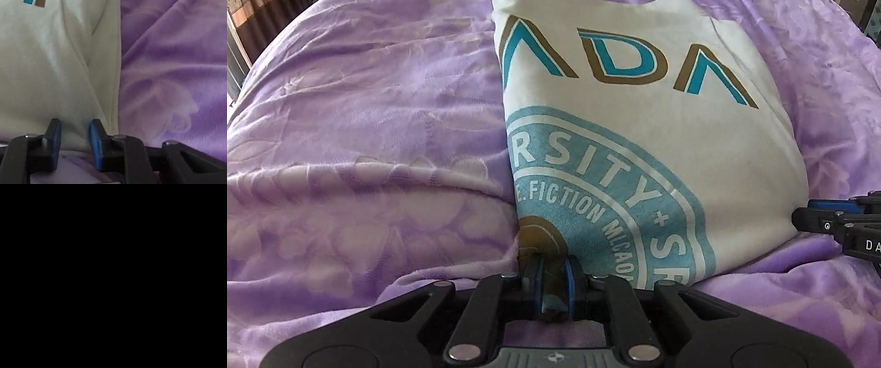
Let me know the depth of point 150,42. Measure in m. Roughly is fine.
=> 0.17 m
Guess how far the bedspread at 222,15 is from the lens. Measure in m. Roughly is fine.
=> 0.18 m
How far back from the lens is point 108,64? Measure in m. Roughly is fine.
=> 0.15 m
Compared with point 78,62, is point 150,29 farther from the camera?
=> yes
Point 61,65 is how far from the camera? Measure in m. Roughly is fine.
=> 0.14 m
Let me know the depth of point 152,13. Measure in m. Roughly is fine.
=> 0.19 m
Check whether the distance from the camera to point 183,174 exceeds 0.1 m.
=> no
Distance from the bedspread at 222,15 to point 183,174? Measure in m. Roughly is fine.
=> 0.16 m
